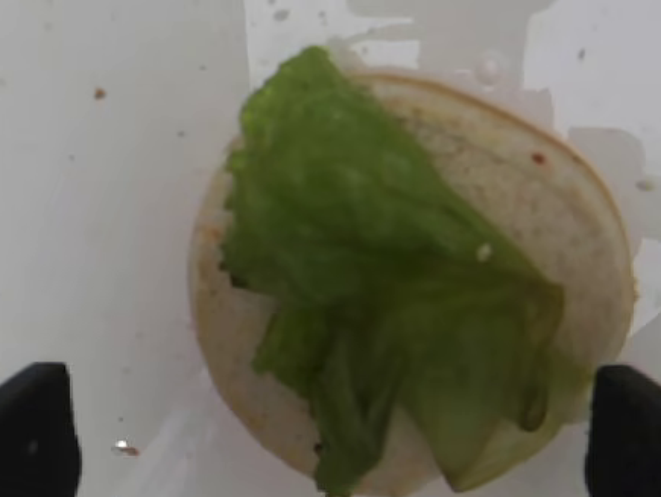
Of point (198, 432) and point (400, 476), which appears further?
point (198, 432)

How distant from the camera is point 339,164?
0.131 meters

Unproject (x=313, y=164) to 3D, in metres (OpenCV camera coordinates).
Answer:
(-0.003, -0.015, 0.132)

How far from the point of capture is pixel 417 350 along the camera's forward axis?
0.137 m

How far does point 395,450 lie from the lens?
0.510ft

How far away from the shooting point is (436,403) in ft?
0.464

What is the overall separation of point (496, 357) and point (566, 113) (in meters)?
0.049

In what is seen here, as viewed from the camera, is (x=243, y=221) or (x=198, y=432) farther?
(x=198, y=432)

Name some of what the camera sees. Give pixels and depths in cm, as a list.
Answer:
- tray (26, 102): 16.2 cm
- crinkled green lettuce (374, 286): 13.5 cm

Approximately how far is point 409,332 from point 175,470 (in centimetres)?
8.3

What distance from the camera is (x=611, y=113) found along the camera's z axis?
0.468ft

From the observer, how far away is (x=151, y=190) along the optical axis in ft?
0.537

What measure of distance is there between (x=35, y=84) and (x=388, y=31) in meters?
0.077

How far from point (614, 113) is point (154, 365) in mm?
116

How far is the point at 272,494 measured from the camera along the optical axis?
18.5 cm

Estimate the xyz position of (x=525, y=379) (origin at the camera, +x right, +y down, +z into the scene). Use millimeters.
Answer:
(37, 24, 141)

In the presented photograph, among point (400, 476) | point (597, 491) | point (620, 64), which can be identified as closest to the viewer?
point (597, 491)

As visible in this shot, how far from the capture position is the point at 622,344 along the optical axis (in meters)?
0.147
